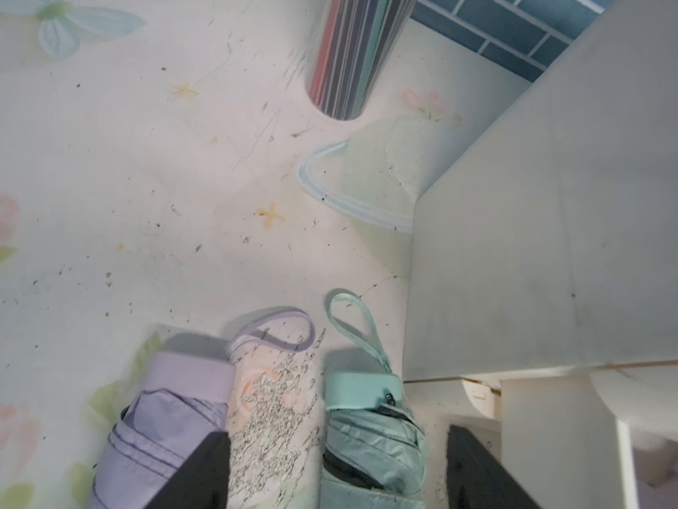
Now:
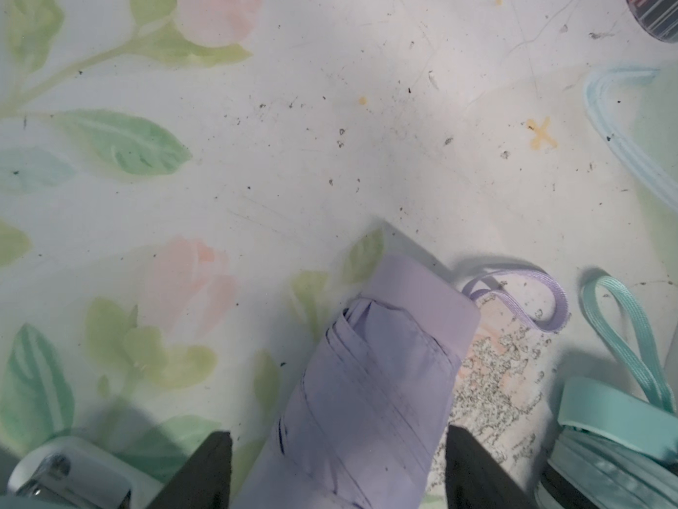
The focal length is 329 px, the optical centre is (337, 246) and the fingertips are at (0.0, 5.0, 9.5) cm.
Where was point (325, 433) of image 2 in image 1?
out of view
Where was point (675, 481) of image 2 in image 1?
[380, 418]
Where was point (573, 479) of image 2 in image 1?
[333, 446]
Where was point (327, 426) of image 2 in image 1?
[112, 503]
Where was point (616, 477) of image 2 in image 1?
[350, 433]
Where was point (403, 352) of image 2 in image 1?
[162, 420]
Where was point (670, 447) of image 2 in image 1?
[380, 396]
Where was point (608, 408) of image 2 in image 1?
[342, 388]
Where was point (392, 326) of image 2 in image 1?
[155, 403]
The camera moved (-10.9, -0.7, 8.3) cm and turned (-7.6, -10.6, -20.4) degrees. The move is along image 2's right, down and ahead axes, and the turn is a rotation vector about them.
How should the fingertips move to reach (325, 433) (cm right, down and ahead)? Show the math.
In image 1: out of view, so can't triangulate
Depth ≈ 11.9 cm
Right of the camera ≈ -0.4 cm
Down from the camera ≈ 6.3 cm
Offset = (right, down, depth) - fingertips = (-0.4, 6.3, 11.9) - (0.0, 5.0, 9.5) = (-0.4, 1.3, 2.4) cm
Between the fingers? no
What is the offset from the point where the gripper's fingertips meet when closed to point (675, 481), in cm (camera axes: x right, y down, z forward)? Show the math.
In image 1: (380, 418)
Lens distortion: small
Without the rotation = (380, 418) rotated by (7.6, 10.6, 20.4) degrees = (384, 384)
Parallax in x = 384 - 675 = -291 px
Pixels from centre = 384 - 337 = 47 px
Depth = (focal length * move right - pixels from centre * move ahead) / parallax = (329 * (-10.9) - 47 * 8.3) / (-291) = (-3586.1 - 390.1) / (-291) = -3976.2 / (-291) = 13.7 cm
Right of the camera ≈ 14.2 cm
Down from the camera ≈ 9.1 cm
Offset = (right, down, depth) - fingertips = (14.2, 9.1, 13.7) - (0.0, 5.0, 9.5) = (14.2, 4.1, 4.2) cm
Between the fingers? no
